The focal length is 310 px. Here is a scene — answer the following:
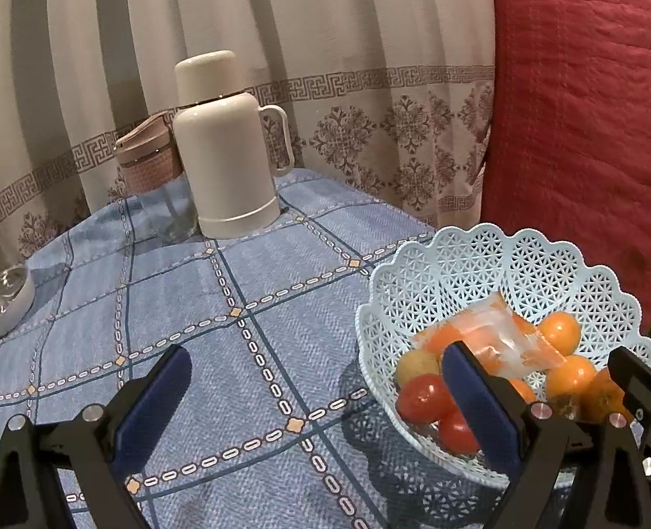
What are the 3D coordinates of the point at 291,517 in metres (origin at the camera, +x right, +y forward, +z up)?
(-0.017, 0.132, -0.141)

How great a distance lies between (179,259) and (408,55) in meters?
0.679

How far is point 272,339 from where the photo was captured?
0.818 ft

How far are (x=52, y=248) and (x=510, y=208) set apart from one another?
122.3 centimetres

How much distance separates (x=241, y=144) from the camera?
0.356 metres

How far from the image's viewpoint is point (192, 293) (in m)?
0.306

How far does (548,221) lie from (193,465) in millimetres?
1027

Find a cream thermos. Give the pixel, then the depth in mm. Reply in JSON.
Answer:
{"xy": [228, 149], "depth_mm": 350}

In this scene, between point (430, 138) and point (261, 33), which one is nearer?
point (261, 33)

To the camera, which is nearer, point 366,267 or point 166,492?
point 166,492

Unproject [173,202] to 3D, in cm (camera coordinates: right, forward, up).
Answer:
(-22.1, 41.5, 8.9)

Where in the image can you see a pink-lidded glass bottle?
(151, 174)

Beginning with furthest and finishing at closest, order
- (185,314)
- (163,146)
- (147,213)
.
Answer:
(147,213)
(163,146)
(185,314)

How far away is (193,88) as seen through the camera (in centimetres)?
31.2

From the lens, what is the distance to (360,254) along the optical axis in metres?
0.331

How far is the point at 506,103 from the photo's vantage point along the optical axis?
813mm

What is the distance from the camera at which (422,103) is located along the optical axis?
67.0 cm

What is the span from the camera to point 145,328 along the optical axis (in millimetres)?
270

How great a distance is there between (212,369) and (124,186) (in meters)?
0.415

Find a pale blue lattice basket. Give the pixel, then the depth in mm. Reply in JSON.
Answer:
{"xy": [499, 256], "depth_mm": 246}

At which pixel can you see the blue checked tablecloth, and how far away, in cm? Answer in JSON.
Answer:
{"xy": [218, 328], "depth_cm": 26.5}
